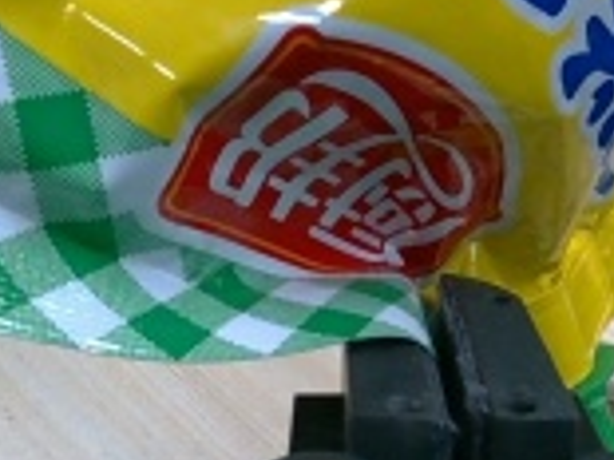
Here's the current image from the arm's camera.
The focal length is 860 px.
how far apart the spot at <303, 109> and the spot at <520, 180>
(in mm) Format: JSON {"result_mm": 26}
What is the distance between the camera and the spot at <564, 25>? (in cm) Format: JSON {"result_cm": 10.8}
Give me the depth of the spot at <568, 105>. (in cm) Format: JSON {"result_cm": 11.2}
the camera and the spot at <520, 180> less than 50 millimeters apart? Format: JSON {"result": false}
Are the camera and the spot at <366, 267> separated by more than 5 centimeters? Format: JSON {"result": true}
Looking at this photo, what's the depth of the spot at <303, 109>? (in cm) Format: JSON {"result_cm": 9.8}
